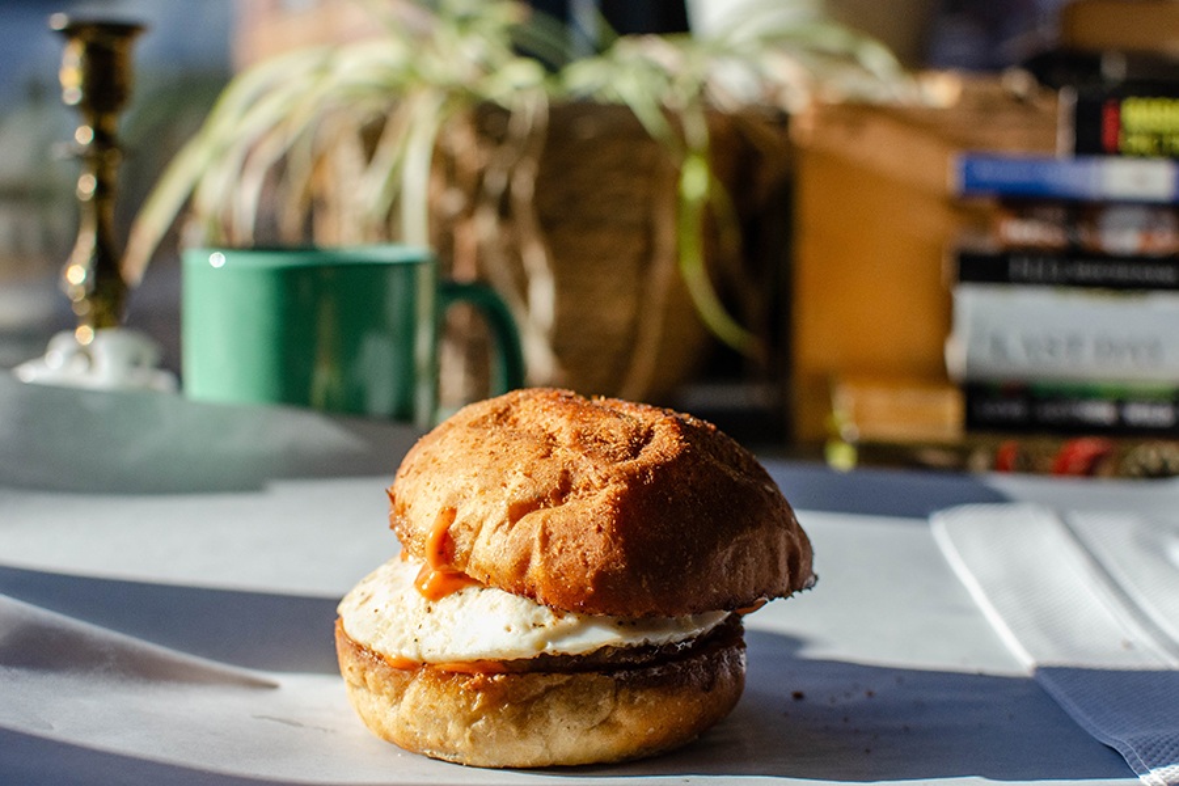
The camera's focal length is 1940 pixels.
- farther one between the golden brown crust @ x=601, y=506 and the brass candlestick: brass candlestick
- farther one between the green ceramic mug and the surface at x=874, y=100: surface at x=874, y=100
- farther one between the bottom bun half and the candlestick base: candlestick base
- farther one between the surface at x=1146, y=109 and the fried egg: surface at x=1146, y=109
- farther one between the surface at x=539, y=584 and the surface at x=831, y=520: surface at x=831, y=520
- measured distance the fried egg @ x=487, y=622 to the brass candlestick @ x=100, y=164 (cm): 33.9
